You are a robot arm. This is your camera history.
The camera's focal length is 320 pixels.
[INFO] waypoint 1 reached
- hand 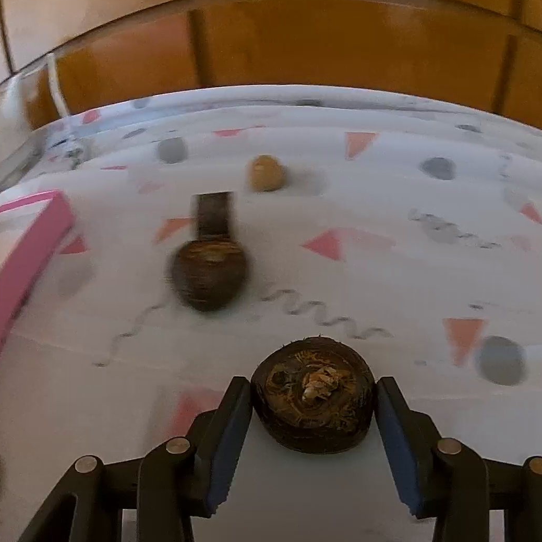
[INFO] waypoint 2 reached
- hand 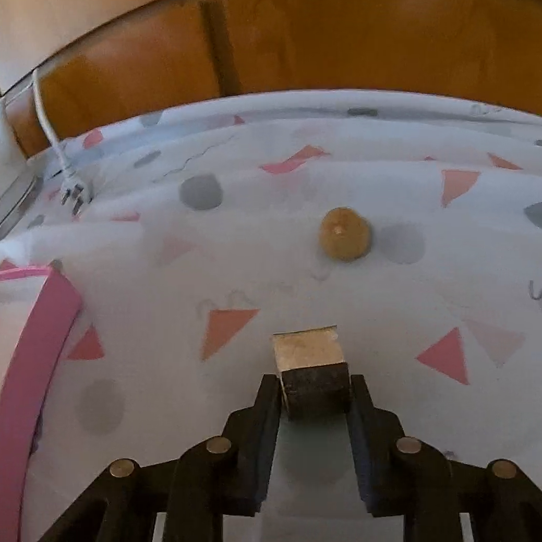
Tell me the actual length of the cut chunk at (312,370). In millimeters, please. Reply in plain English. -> Around 32 mm, longest side.
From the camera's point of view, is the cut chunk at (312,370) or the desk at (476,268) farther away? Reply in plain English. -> The desk is farther.
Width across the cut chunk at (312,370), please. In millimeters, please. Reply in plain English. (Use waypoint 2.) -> I'd say 23 mm.
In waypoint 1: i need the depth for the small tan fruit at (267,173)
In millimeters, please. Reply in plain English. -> 214 mm from the camera.
